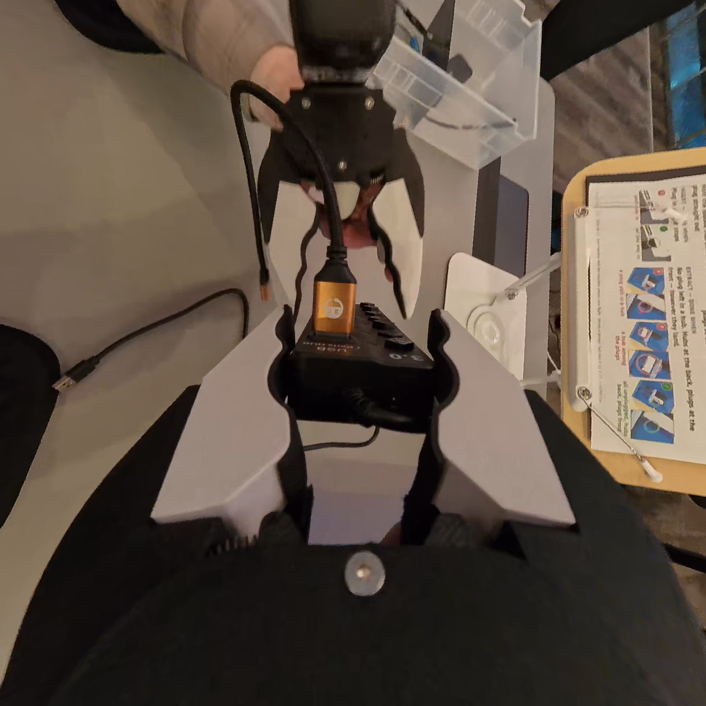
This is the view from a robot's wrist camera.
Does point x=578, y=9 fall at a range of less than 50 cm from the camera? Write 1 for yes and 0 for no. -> 0
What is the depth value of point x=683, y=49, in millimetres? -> About 2945 mm.
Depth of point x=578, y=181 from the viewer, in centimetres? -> Roughly 36.6 cm from the viewpoint.
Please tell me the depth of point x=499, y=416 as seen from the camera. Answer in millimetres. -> 82 mm or so.
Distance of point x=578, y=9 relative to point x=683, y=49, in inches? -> Somewhere around 141.6 in.
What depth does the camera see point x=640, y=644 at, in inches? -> It's about 1.8 in away.
